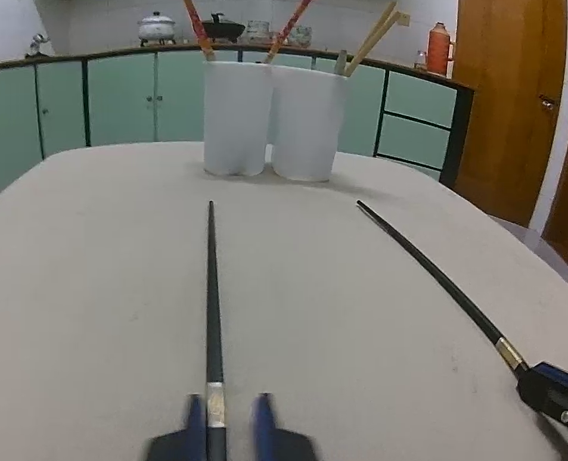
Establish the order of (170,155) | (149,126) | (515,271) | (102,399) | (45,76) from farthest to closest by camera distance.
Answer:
(149,126) → (45,76) → (170,155) → (515,271) → (102,399)

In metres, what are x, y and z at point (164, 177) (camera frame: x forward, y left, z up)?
(0.369, 0.123, 0.059)

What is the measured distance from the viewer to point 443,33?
169.4 centimetres

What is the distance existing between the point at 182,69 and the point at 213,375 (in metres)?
1.97

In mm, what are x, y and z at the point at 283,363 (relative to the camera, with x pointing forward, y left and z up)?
(150, 0, -56)

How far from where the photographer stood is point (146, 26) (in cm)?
186.1

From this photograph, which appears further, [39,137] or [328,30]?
[328,30]

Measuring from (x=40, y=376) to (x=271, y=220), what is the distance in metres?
0.20

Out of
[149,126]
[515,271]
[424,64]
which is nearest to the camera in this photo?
[515,271]

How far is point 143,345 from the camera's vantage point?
0.15m

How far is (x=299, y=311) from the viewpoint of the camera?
0.18 metres

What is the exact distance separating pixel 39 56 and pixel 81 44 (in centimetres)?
97.8

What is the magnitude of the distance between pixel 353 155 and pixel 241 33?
1757 mm

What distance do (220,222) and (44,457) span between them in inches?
8.14

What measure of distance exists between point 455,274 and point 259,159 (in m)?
0.23

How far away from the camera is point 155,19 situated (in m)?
1.86

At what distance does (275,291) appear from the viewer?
19.9 cm

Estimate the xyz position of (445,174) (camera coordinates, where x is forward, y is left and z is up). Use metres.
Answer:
(1.834, -0.870, 0.337)

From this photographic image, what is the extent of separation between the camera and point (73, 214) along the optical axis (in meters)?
0.27

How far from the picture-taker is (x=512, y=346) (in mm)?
176

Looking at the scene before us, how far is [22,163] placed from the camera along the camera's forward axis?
4.687 feet

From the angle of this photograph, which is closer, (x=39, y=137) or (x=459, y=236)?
(x=459, y=236)

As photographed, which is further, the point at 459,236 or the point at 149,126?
the point at 149,126
